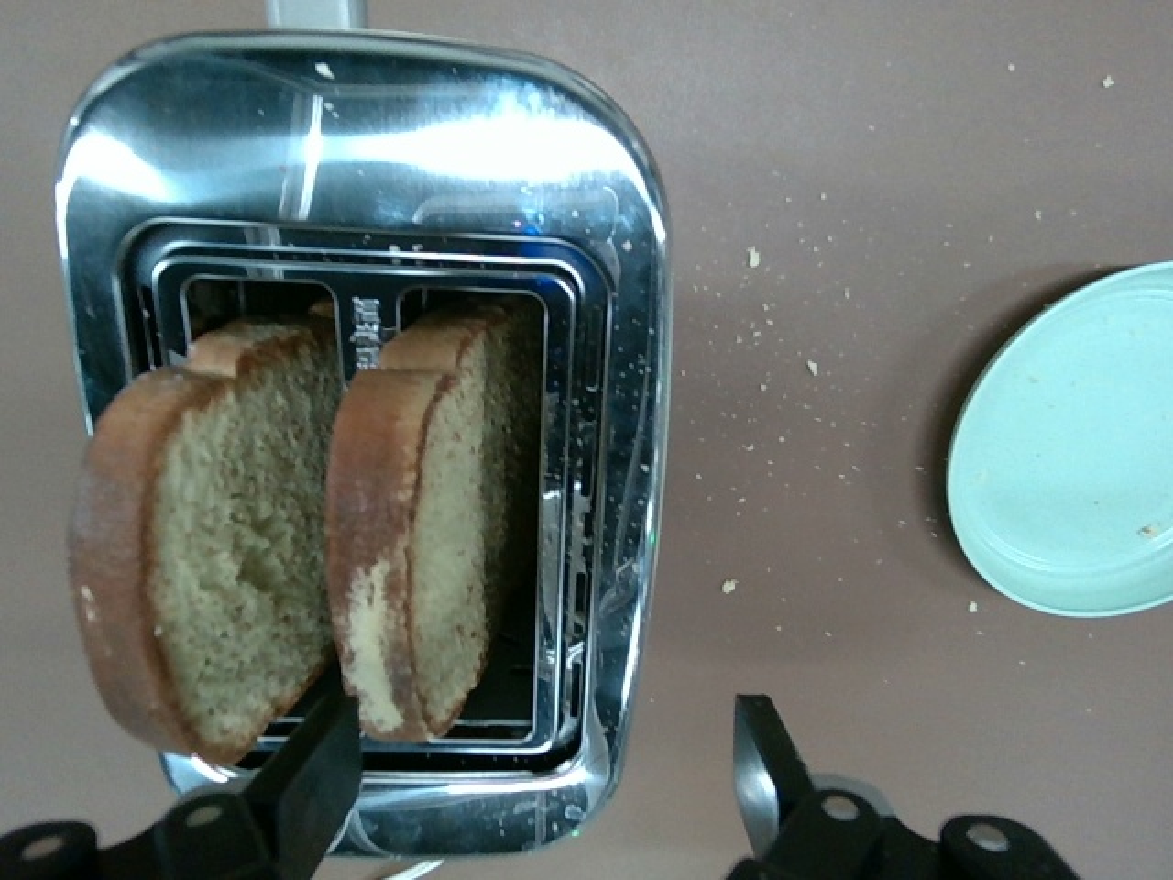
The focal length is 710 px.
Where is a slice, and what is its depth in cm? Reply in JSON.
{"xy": [197, 549], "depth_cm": 16.0}
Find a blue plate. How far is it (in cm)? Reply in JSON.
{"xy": [1060, 457], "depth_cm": 38.8}
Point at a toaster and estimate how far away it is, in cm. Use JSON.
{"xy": [389, 175], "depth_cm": 16.2}
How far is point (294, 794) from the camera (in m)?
0.120
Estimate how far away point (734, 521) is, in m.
0.399
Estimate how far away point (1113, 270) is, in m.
0.360
